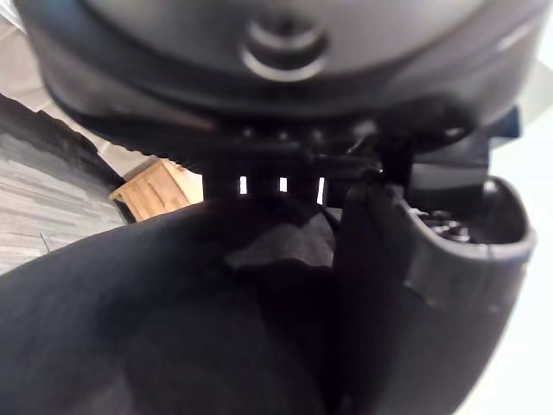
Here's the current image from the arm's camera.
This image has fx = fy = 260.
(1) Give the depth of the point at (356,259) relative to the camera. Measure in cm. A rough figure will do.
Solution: Depth: 6 cm.
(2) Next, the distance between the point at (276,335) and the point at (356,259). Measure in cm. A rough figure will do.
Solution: Approximately 3 cm.
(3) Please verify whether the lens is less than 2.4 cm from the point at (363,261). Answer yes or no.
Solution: no
